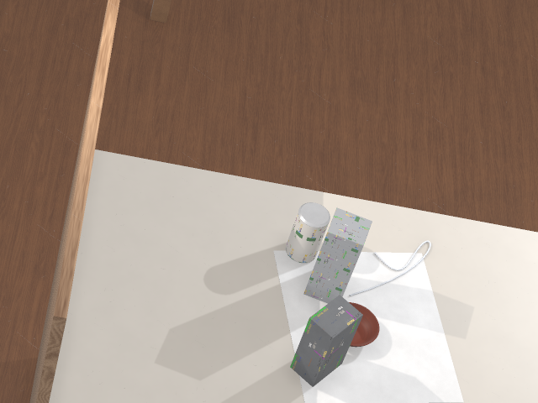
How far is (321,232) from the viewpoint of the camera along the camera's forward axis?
3.192 meters

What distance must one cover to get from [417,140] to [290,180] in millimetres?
456

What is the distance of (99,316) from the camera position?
3056 mm

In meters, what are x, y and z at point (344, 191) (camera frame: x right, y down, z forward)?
(0.213, -0.027, 4.516)

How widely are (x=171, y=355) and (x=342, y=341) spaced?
1.075 ft

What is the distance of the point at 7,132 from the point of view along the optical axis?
4382 millimetres

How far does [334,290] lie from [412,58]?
192.7 cm

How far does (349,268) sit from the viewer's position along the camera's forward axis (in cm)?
311.5

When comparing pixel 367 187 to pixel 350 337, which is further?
pixel 367 187

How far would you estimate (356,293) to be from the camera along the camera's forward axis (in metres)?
3.233

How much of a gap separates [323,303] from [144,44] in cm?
174.5

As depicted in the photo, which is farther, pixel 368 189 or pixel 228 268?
pixel 368 189

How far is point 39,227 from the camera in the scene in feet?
13.727

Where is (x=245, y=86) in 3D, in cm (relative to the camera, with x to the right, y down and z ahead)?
(-6.8, -33.9, 471.3)

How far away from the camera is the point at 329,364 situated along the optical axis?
9.974 feet

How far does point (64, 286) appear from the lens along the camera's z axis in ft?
8.003

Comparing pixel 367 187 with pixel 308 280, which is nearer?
pixel 308 280
